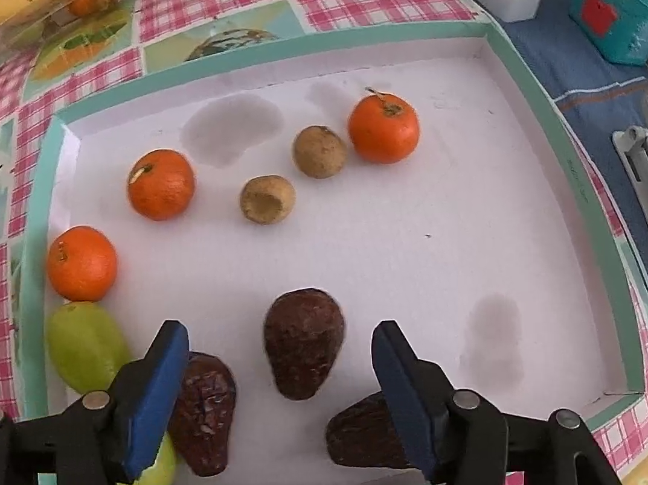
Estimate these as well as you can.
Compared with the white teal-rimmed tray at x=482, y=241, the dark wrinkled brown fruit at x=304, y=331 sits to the left in the photo.
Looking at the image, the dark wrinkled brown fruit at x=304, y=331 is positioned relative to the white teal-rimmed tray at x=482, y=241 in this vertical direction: down.
